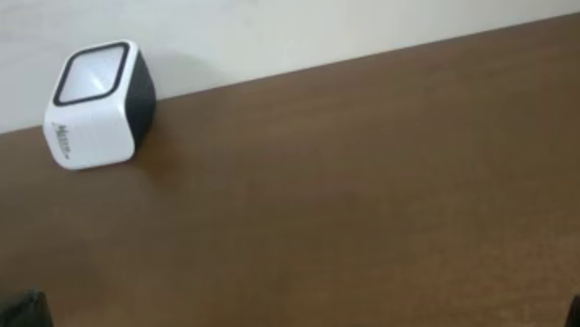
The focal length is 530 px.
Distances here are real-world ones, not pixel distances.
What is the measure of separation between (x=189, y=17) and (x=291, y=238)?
1.078 ft

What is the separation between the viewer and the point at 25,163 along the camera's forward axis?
59.6 centimetres

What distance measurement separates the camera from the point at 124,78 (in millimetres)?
537

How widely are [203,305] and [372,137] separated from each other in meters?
0.205

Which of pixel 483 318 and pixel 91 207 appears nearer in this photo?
pixel 483 318

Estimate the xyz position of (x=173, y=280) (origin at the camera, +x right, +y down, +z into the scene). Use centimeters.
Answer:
(-8.1, 8.0, 37.5)

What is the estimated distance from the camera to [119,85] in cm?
53.0

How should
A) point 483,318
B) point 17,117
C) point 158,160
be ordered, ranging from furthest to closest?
1. point 17,117
2. point 158,160
3. point 483,318

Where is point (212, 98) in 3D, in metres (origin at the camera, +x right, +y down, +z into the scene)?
(-0.090, -0.076, 0.613)

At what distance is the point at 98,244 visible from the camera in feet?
1.422

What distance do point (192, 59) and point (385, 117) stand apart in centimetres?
26.1

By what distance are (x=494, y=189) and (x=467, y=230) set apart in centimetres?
4.4

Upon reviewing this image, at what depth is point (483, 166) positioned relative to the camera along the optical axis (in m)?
0.389

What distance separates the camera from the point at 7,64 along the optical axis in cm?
63.7

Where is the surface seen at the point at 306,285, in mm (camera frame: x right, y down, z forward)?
(11, 76, 338)

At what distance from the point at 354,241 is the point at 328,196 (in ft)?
0.188

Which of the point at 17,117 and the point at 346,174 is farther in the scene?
the point at 17,117

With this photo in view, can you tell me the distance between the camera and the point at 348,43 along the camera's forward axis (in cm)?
60.3

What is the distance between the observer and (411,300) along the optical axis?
30.7 centimetres

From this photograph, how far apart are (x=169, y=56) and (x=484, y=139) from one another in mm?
377

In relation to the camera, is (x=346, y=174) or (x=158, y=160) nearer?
(x=346, y=174)

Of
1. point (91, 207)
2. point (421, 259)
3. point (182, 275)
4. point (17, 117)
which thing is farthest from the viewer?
point (17, 117)

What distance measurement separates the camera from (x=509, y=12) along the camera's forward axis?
575mm
